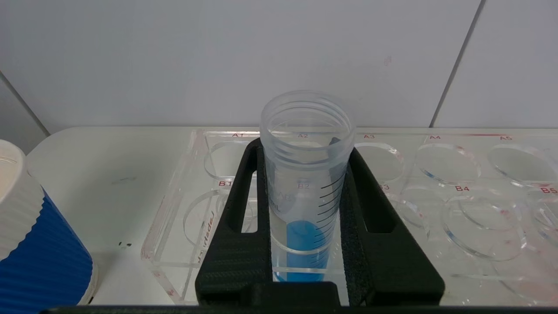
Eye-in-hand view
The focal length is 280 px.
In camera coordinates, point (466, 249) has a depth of 192 millimeters.
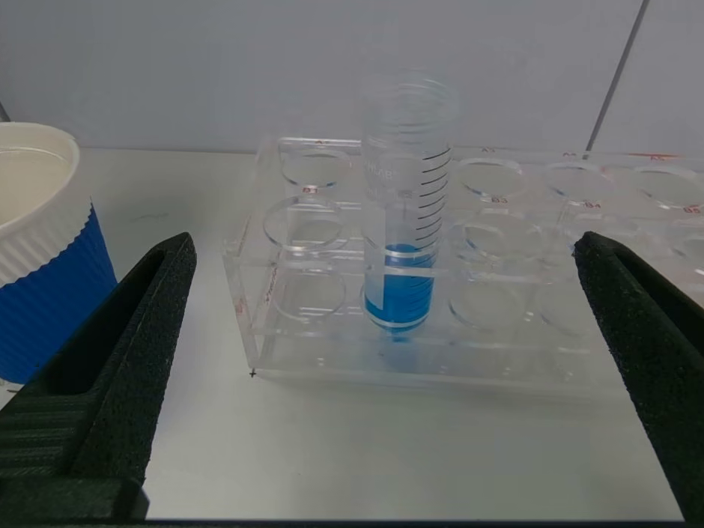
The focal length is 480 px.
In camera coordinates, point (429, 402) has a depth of 214 millimeters.
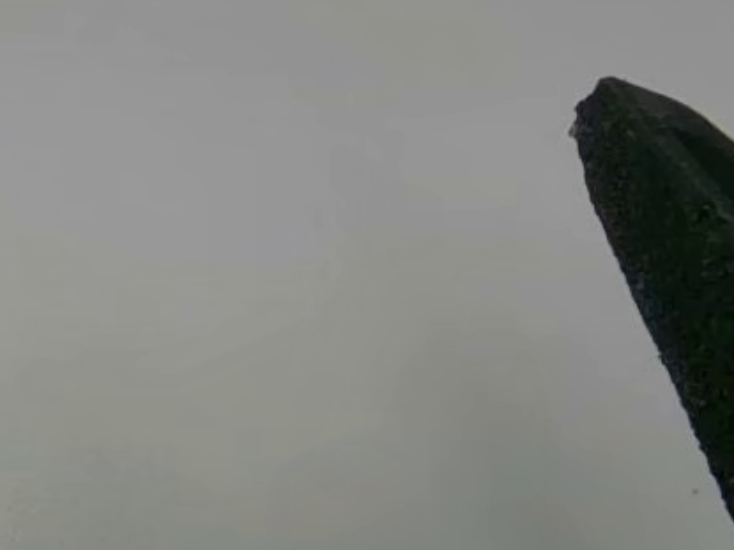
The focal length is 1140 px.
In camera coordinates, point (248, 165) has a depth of 306 millimeters.
